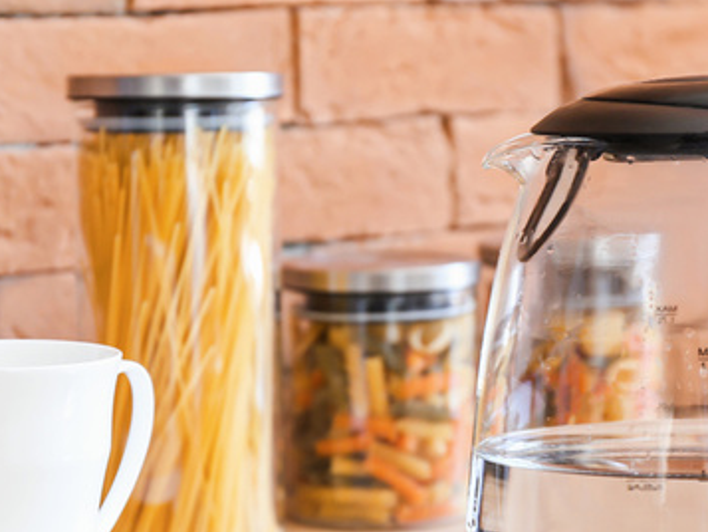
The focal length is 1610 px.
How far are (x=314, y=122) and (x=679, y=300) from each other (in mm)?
573

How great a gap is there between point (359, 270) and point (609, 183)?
372 millimetres

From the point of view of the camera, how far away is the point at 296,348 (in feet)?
3.49

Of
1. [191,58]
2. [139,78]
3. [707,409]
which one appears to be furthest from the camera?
[191,58]

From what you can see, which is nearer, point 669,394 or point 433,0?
point 669,394

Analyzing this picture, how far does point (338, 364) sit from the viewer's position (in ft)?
3.39

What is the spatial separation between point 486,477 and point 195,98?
0.33 meters

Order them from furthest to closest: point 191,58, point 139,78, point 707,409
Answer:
point 191,58
point 139,78
point 707,409

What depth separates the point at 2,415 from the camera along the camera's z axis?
666 millimetres

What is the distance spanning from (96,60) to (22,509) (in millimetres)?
469

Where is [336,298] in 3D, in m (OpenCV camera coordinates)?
(-0.01, 0.02, 1.04)

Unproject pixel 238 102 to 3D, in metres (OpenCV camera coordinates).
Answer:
(-0.07, -0.09, 0.94)

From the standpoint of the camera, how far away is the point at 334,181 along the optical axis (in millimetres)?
1209

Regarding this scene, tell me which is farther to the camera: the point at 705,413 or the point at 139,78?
the point at 139,78

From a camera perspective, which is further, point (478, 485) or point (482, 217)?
point (482, 217)

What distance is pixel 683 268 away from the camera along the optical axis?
66 centimetres

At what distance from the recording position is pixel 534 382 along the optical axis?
2.25ft

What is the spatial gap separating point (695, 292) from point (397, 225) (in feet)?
1.99

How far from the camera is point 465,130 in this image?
1284 millimetres

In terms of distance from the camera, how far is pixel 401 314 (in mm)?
1032

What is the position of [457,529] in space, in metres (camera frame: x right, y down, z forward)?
(0.07, 0.17, 1.04)

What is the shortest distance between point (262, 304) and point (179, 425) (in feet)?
0.30

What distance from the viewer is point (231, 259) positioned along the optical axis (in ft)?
3.11
